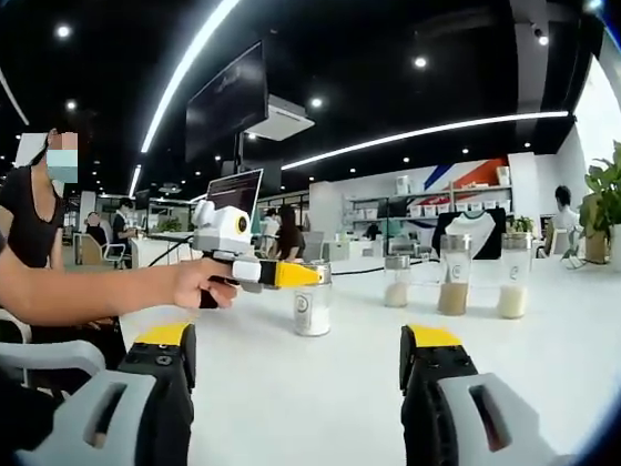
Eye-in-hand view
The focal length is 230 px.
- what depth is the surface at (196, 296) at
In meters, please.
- Depth: 0.280 meters.
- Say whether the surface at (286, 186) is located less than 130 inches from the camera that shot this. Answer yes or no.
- no
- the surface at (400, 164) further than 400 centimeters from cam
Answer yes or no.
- yes
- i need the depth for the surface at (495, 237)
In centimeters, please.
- 87.1 centimeters, roughly.
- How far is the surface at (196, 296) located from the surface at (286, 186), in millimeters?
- roughly 6003 millimeters
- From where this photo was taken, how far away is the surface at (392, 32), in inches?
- Roughly 68.9 inches from the viewpoint.
